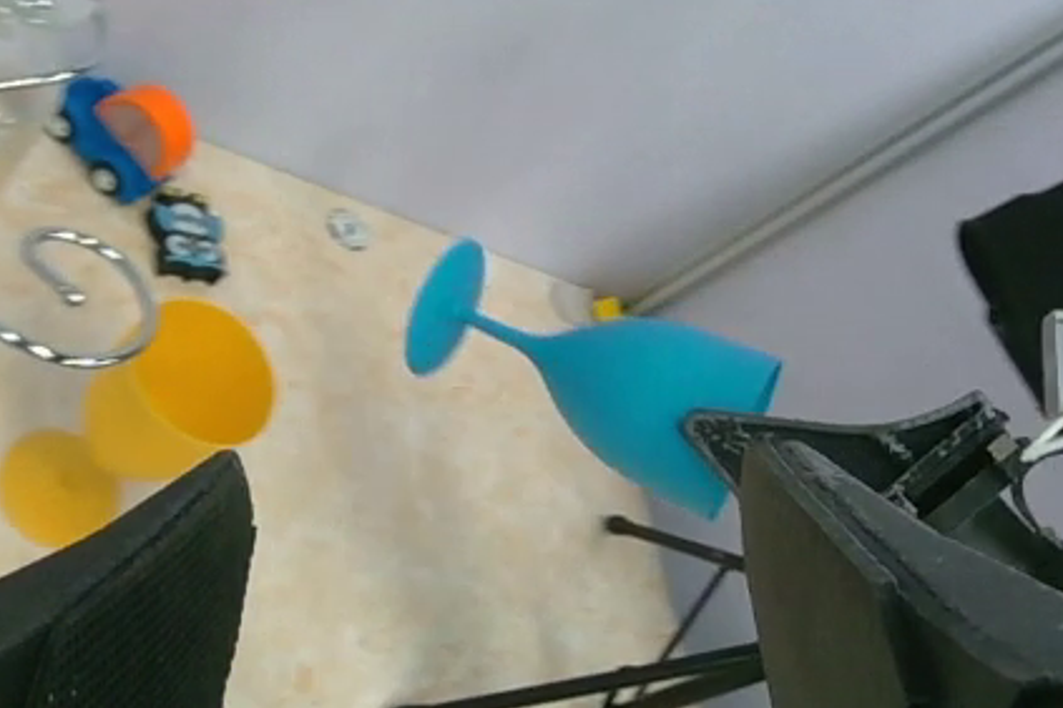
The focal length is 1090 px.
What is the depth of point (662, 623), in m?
1.00
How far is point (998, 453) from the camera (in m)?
0.41
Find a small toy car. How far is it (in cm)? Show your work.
Location: (126, 131)
Opposite edges: (83, 165), (159, 89)
Span in pixels = sqrt((159 - 83)^2 + (165 - 89)^2) = 107 px
Real span: about 7.7 cm
Depth = focal length * real span / span in pixels = 1090 * 7.7 / 107 = 78.4 cm
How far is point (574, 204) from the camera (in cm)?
104.8
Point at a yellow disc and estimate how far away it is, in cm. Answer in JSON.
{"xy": [59, 490], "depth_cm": 63.4}
